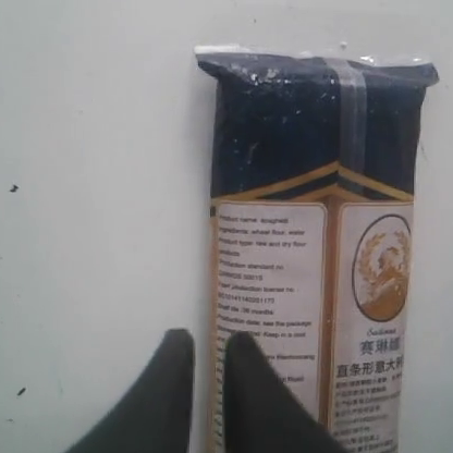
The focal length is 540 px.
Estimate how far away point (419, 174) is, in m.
0.244
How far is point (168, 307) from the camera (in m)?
0.231
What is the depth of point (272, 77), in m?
0.197
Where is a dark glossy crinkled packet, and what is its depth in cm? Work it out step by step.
Location: (316, 138)
Endpoints: (212, 284), (407, 279)
Apparent span = sqrt((407 - 212)^2 + (284 - 279)^2) = 195 px
Physical span ≈ 7.8 cm
Depth = focal length * physical span / apparent span = 540 * 7.8 / 195 = 21.6 cm
